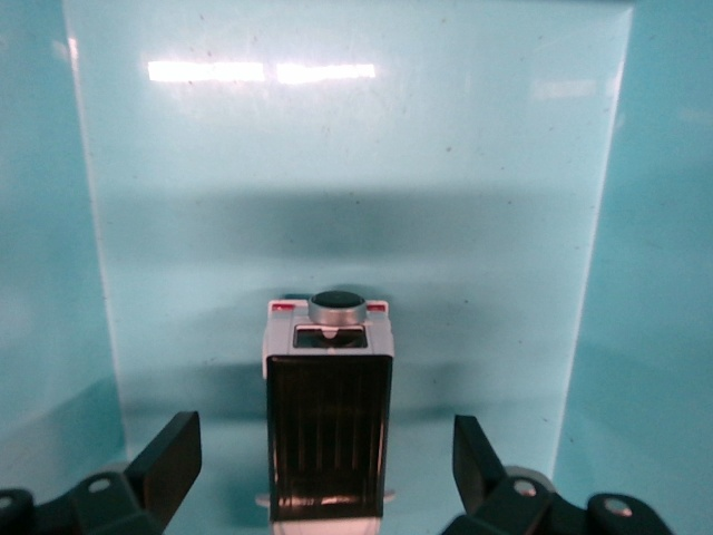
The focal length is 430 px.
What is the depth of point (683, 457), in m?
0.156
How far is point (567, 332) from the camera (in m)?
0.207
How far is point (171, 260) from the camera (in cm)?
17.9
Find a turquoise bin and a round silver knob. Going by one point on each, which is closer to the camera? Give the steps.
Turquoise bin: at (491, 166), depth ≈ 18.1 cm
Round silver knob: at (332, 309), depth ≈ 15.7 cm
Compare the depths: 15.7 < 18.1
Answer: round silver knob
